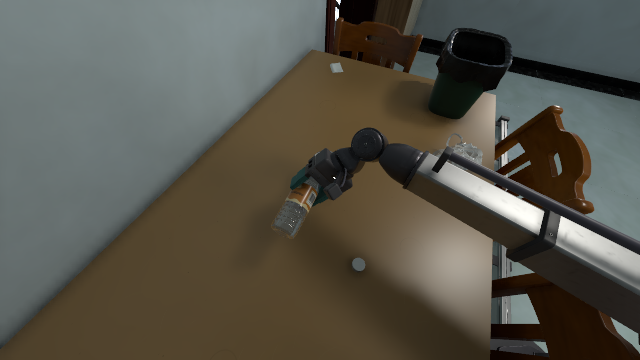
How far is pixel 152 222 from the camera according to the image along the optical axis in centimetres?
61.7

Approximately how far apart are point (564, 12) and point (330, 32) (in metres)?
2.634

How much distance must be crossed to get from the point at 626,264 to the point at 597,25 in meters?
3.368

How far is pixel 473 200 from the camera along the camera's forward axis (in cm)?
36.6

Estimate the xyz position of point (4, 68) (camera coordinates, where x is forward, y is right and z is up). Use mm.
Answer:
(343, -475, 168)

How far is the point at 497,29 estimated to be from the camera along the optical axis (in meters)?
2.525

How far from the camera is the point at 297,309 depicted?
1.658 feet

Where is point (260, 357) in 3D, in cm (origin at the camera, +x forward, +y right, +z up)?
(45.5, -11.9, -35.5)

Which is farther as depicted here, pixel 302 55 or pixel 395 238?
pixel 302 55

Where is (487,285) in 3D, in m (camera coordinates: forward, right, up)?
(0.543, 0.400, -0.252)

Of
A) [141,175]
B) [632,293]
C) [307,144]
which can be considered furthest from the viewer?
[307,144]

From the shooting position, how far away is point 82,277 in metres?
0.534

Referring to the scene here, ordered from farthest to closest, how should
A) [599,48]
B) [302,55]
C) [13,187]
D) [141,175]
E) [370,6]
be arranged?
[599,48]
[370,6]
[302,55]
[141,175]
[13,187]

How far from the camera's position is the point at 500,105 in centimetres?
222.3

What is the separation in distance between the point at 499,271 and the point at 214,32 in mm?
1745

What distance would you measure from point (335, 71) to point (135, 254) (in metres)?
1.013

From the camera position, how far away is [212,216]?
0.632 m

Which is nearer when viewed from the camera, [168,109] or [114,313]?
[114,313]

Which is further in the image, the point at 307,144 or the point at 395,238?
the point at 307,144

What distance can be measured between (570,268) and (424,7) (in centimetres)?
327.9

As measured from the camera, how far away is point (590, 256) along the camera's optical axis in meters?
0.309

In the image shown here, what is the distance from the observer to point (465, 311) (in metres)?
0.510

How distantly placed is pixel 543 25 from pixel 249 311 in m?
3.616
